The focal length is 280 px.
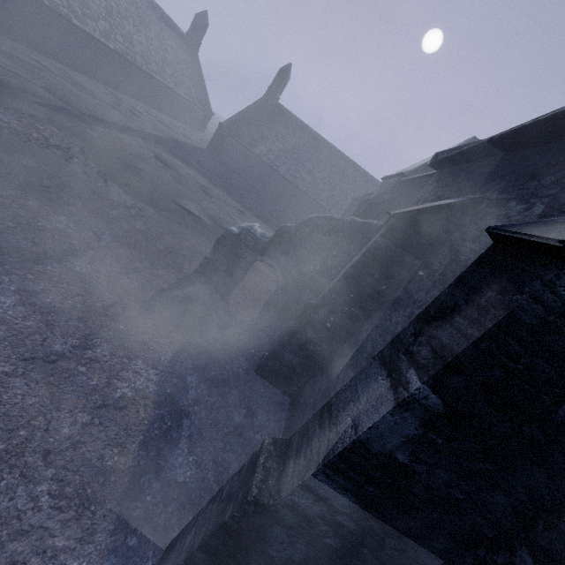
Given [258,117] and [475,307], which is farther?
[258,117]

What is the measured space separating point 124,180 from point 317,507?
12.8 metres

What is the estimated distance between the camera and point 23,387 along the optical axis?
3828 mm

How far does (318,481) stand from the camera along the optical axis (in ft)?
6.36

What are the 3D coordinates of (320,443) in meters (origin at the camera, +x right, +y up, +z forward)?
(0.28, -1.20, 2.10)

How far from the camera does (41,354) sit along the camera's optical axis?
430 centimetres

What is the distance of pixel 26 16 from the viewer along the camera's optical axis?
18125 millimetres

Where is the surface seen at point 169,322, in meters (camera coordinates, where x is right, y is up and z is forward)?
(-2.61, -0.93, 6.51)

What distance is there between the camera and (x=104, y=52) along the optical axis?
2377 cm

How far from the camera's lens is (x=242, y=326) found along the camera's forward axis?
823 centimetres

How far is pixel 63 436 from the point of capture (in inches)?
145

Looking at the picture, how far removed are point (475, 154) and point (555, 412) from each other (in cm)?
663

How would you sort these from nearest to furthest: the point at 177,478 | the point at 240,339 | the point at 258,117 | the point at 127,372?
the point at 177,478, the point at 127,372, the point at 240,339, the point at 258,117

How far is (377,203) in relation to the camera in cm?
1645

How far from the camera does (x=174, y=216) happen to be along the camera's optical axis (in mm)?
11508

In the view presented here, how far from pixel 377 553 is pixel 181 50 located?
48382mm

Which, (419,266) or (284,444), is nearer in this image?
(284,444)

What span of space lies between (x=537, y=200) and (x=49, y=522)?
6.84m

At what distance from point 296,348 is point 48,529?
4.66m

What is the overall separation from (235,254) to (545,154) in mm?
8021

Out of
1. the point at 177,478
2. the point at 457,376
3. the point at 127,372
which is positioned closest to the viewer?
the point at 457,376

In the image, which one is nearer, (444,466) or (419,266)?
(444,466)

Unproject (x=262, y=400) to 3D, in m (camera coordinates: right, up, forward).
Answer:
(-0.45, -2.66, 6.37)
